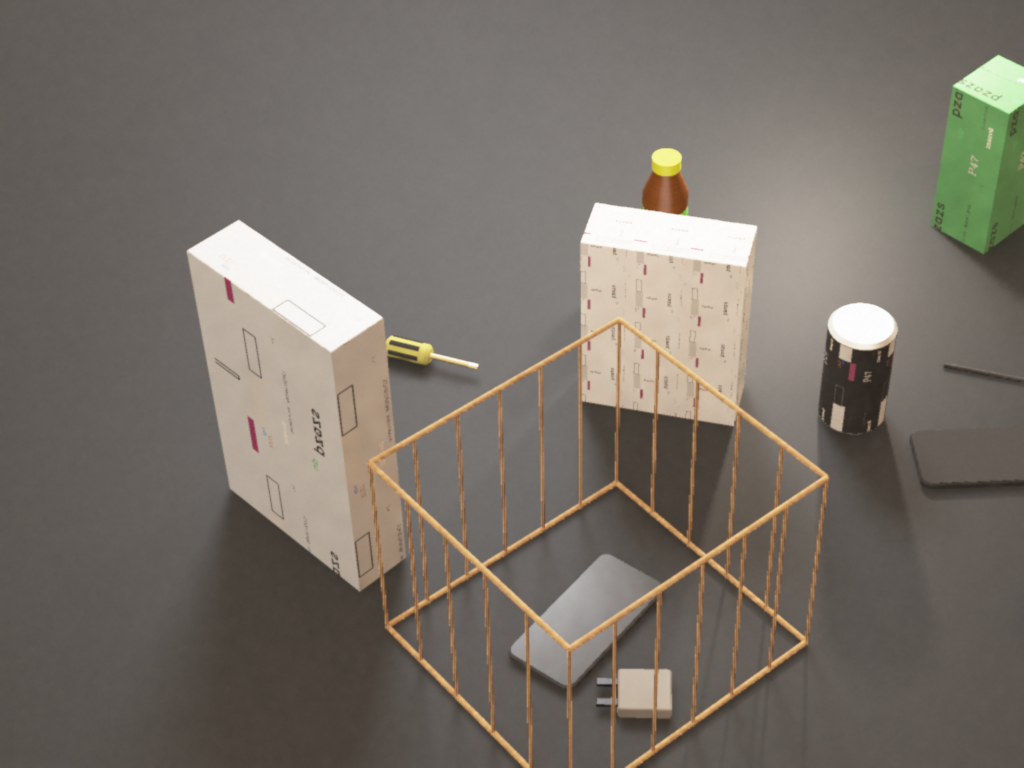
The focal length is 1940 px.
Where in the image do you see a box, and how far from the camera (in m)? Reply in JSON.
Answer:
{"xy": [670, 305], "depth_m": 1.848}

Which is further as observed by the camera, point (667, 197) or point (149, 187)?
point (149, 187)

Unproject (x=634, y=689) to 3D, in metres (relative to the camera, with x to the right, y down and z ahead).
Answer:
(0.107, 0.266, 1.685)

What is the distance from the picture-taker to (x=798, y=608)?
1.764 meters

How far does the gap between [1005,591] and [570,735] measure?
47.8 centimetres

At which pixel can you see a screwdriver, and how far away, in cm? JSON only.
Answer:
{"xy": [418, 352], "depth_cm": 199.7}

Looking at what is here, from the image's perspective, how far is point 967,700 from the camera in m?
1.684

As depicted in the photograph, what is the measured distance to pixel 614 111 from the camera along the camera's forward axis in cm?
232.9

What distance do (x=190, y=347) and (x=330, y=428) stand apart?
432 millimetres

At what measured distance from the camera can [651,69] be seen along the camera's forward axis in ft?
7.844

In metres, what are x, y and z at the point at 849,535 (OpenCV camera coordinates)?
(0.318, 0.143, 1.826)

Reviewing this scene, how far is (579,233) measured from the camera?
2162 mm

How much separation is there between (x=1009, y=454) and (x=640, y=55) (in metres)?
0.782

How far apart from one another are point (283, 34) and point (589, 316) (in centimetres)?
78.7

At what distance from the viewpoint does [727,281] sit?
180.9 cm

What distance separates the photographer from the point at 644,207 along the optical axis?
80.55 inches

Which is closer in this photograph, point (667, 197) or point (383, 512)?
point (383, 512)

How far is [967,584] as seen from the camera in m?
1.779

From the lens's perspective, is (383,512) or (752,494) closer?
(383,512)
